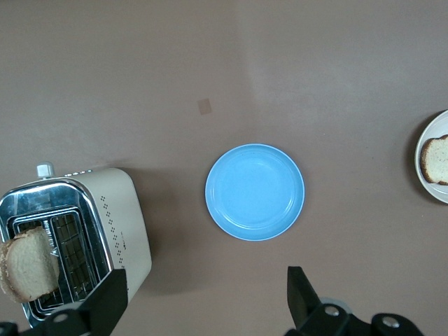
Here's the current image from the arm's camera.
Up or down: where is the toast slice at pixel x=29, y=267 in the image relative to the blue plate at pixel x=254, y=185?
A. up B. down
B. down
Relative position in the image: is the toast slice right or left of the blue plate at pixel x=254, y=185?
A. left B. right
A. left
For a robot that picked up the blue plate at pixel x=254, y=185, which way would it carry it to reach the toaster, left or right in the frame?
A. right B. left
B. left
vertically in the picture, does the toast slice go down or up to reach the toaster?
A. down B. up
B. up
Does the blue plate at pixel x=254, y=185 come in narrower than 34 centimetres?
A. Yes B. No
A. Yes
